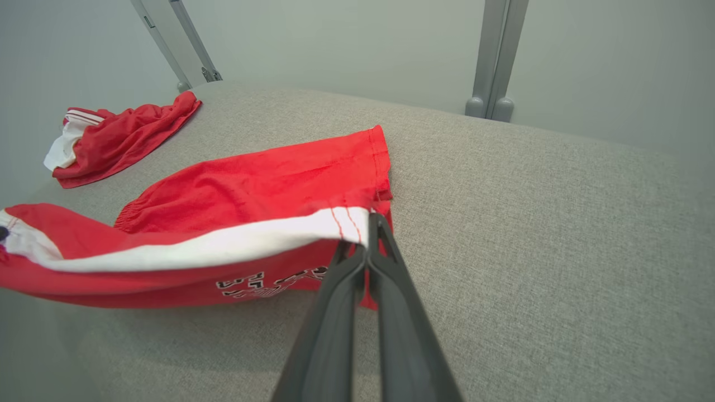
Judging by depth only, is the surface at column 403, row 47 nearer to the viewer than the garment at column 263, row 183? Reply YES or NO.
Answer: NO
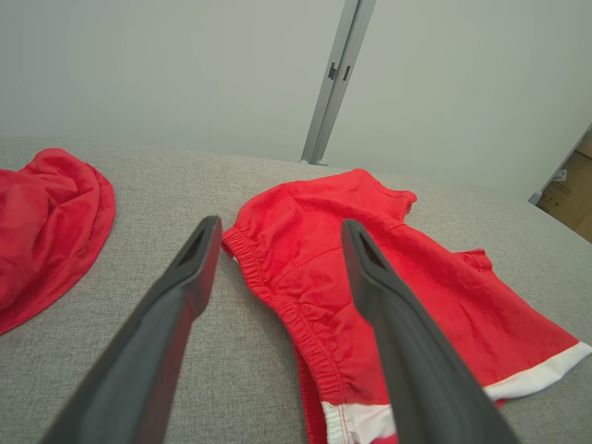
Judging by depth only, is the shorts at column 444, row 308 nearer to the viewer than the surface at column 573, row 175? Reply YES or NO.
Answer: YES
